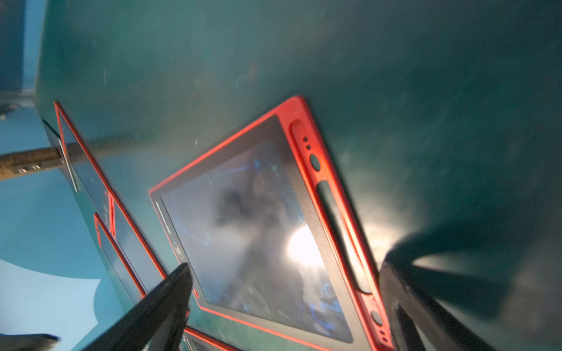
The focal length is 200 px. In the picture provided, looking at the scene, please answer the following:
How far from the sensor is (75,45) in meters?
0.246

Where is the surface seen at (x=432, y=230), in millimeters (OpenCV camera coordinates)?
(60, 24, 78)

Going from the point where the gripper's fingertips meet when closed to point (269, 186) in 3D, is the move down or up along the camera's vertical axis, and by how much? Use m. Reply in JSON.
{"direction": "up", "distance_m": 0.040}

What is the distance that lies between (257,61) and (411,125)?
7.6 centimetres

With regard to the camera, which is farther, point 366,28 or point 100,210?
point 100,210

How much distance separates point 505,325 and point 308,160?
0.095 metres

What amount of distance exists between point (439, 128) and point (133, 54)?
224 millimetres

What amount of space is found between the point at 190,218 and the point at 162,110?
0.311 feet

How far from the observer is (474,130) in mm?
63

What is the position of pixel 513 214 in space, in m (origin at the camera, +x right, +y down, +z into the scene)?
(0.076, 0.015, 0.064)

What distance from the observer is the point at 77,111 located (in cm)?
31.9

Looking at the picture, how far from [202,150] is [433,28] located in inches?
5.60

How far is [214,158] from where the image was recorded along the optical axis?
5.68 inches

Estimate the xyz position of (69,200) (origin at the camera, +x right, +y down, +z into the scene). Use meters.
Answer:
(-0.635, 0.095, 0.590)

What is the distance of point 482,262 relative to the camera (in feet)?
0.235

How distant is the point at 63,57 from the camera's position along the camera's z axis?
11.29 inches

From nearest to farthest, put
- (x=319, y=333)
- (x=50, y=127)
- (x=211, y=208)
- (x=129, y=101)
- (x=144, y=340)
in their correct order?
1. (x=144, y=340)
2. (x=319, y=333)
3. (x=211, y=208)
4. (x=129, y=101)
5. (x=50, y=127)

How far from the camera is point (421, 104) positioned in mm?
69

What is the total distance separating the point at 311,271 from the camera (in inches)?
4.67

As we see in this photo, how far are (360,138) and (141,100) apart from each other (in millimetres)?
199

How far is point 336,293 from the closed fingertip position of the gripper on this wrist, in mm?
36

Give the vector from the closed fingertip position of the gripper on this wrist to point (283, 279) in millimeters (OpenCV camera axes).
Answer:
(-3, 22, 42)

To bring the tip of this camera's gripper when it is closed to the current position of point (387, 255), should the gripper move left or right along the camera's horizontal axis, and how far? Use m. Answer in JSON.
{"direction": "right", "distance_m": 0.044}

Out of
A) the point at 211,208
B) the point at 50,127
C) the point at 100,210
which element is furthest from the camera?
the point at 50,127

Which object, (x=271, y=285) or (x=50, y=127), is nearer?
(x=271, y=285)

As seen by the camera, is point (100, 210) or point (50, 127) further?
point (50, 127)

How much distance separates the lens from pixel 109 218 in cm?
38.5
